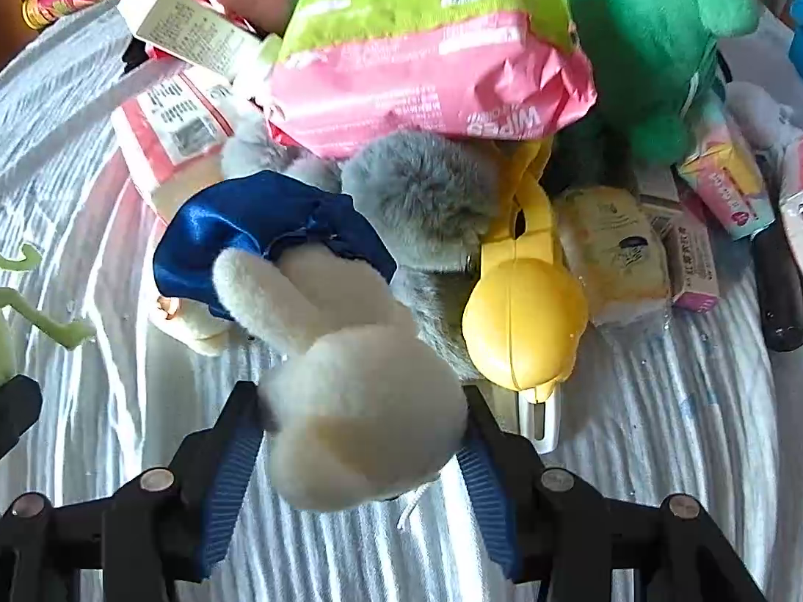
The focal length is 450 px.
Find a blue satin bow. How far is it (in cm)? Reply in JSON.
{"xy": [266, 230], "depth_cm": 11.6}
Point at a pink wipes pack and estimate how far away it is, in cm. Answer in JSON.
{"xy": [427, 84], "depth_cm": 16.2}
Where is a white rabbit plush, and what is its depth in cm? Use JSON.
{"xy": [354, 385], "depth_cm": 9.2}
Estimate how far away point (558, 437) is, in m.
0.19
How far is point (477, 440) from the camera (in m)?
0.09
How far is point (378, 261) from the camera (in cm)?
12.9
